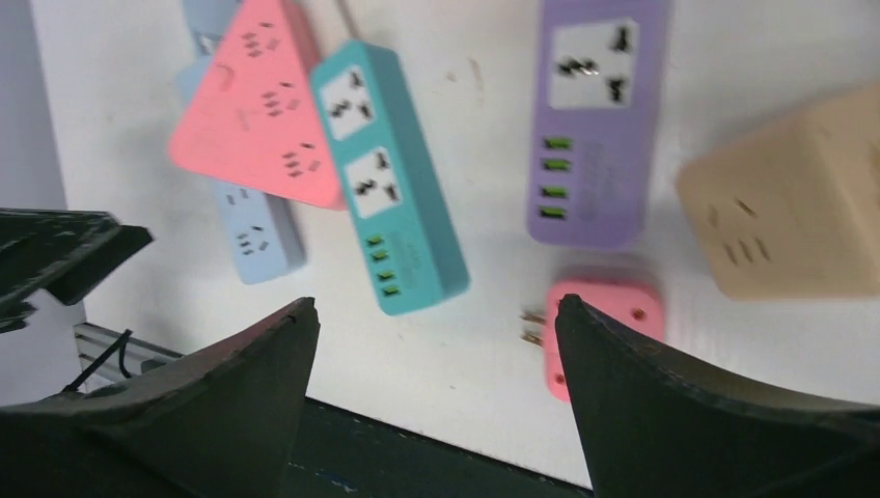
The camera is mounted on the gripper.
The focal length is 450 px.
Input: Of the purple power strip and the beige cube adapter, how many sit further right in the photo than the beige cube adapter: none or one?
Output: none
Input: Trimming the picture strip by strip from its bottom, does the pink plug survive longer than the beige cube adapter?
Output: no
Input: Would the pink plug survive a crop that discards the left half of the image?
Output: yes
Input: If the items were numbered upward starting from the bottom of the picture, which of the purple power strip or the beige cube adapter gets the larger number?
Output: the purple power strip
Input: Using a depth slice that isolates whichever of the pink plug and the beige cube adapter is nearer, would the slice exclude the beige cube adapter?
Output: no
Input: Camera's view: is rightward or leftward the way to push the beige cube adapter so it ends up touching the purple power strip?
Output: leftward
